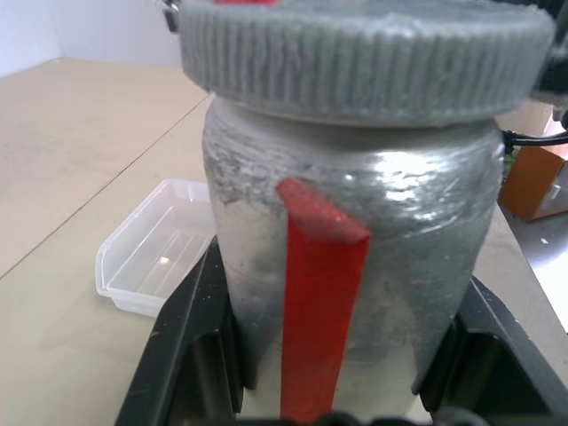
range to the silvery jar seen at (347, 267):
5.7 centimetres
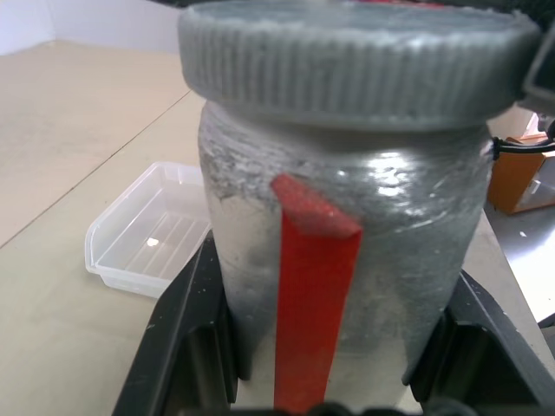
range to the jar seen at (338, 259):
5.6 centimetres
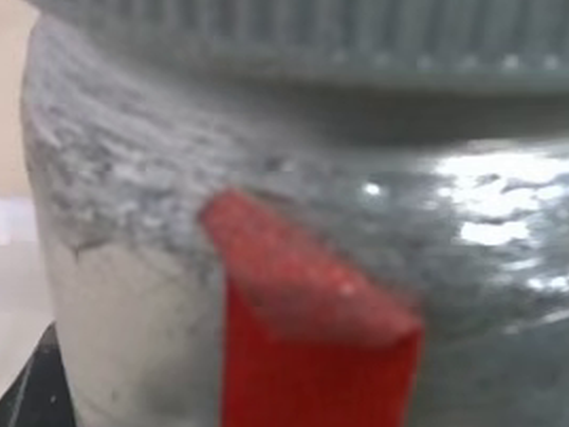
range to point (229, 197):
5.6 centimetres
